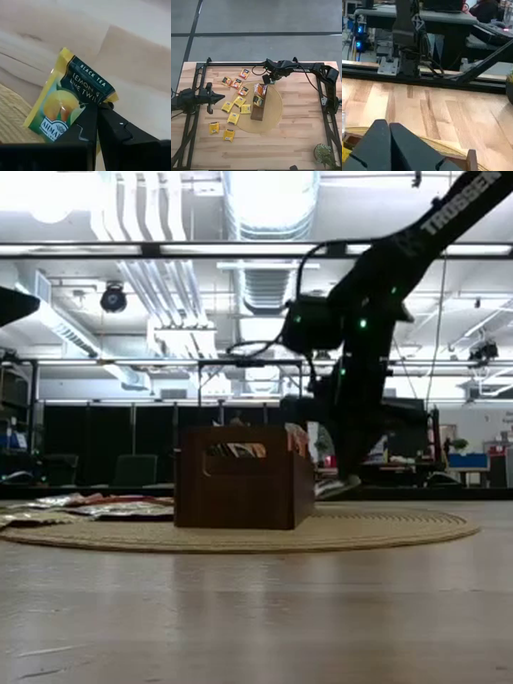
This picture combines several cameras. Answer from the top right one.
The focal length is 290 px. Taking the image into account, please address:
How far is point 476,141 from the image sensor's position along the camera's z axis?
2.219ft

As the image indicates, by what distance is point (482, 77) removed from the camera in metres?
1.103

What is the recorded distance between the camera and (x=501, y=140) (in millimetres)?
702

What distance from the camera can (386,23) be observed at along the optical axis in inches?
43.33

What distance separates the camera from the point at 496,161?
0.613 m

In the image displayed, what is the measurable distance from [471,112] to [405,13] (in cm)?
32.2

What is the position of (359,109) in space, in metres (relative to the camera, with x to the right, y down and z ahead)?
(-0.181, 0.063, 0.741)

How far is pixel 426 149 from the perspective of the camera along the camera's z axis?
0.271 ft

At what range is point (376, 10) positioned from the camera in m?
1.077

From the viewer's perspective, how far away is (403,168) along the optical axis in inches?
3.16

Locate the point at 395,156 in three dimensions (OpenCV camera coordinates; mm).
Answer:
(-10, 21, 85)

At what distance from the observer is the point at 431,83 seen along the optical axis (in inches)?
40.21

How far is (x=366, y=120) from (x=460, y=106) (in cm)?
28.3

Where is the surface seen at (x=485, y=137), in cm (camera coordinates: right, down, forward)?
(12.7, 11.9, 69.8)
